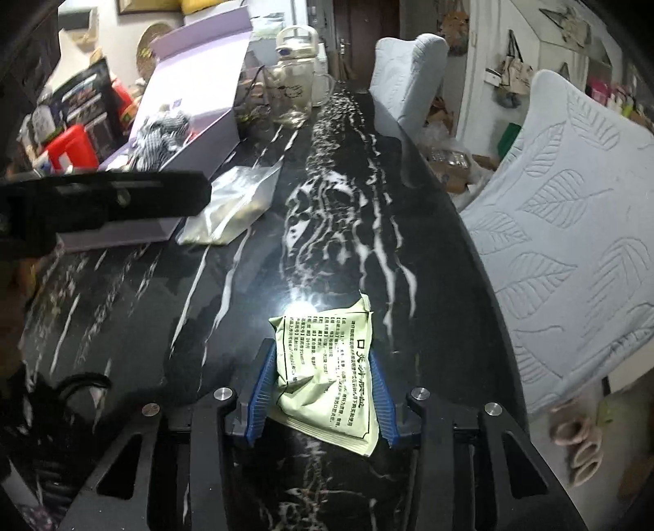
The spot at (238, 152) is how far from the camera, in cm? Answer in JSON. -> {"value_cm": 31.0}
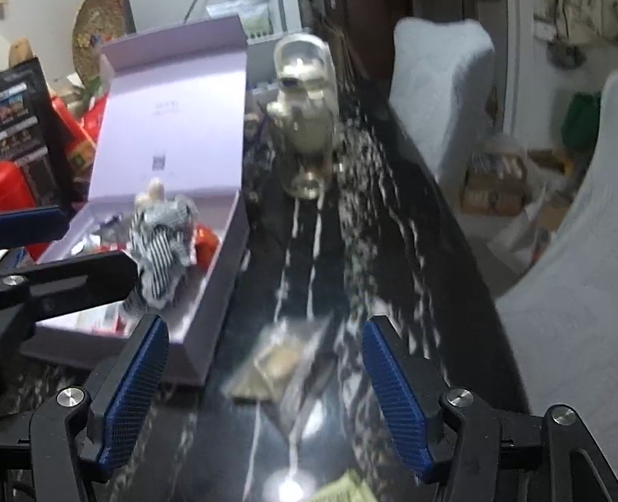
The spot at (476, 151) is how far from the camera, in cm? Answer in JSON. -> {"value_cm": 172.4}
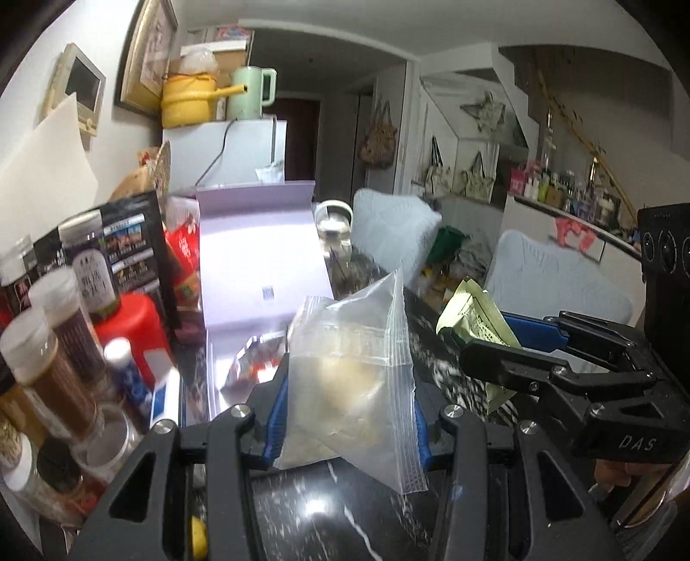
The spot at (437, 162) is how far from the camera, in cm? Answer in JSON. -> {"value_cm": 199.0}
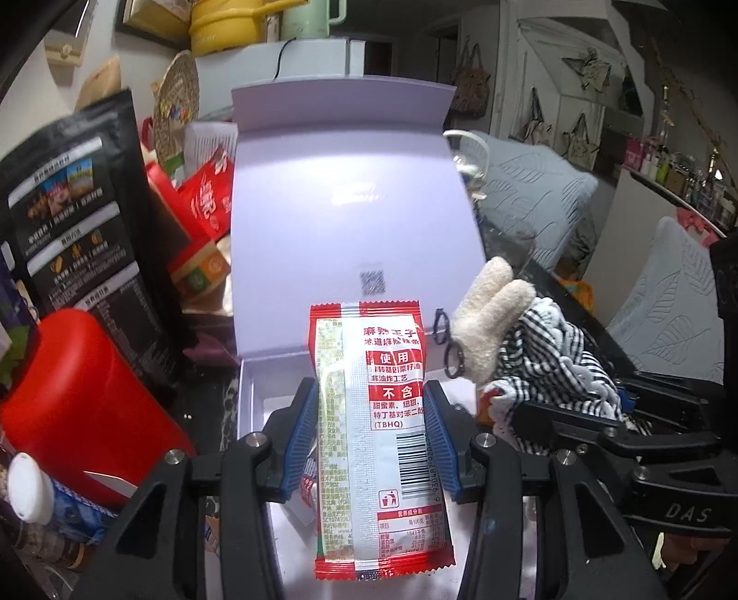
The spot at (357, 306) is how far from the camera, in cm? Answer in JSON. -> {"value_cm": 14.8}
